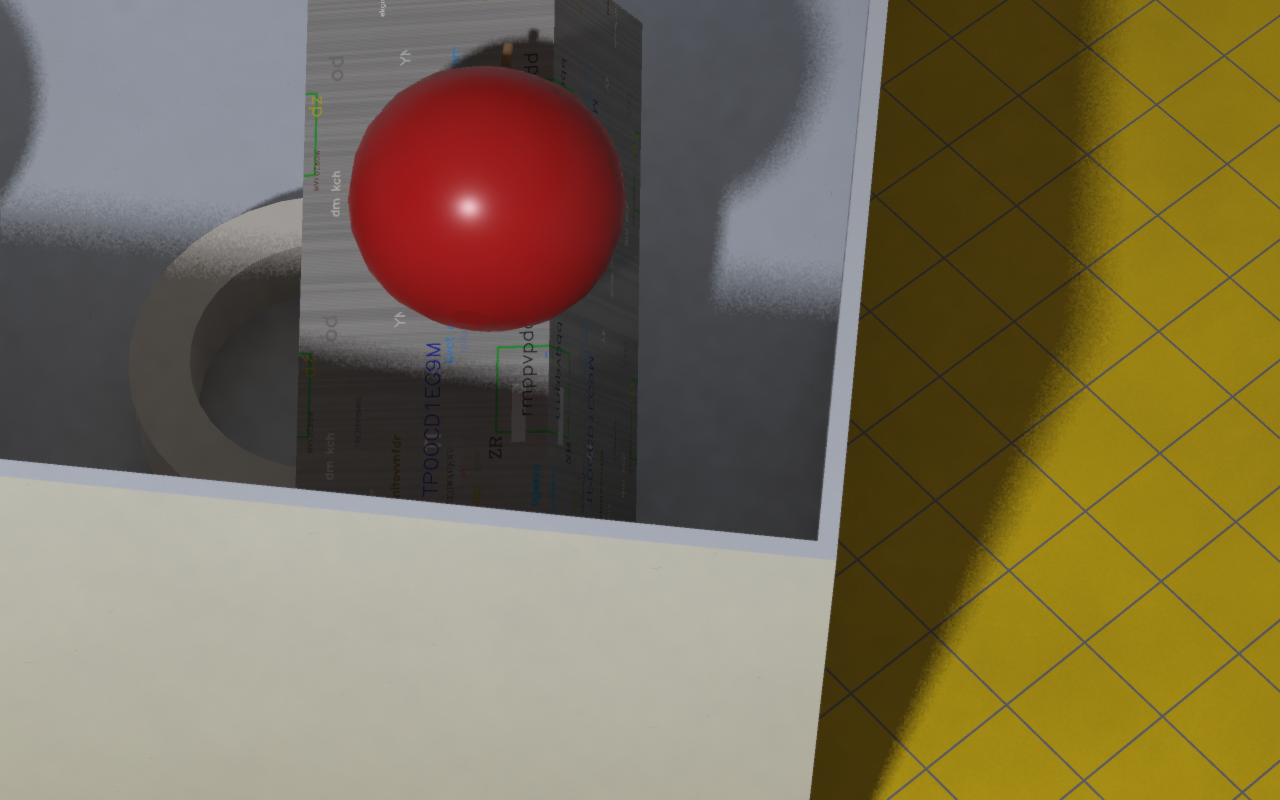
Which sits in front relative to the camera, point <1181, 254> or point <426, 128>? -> point <426, 128>
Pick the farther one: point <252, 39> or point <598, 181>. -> point <252, 39>
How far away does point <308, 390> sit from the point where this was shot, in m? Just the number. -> 0.796
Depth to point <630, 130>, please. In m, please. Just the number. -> 0.842
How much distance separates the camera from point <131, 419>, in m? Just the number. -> 0.916
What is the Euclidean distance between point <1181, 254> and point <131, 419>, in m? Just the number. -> 0.311
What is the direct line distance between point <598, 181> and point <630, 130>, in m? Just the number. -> 0.111
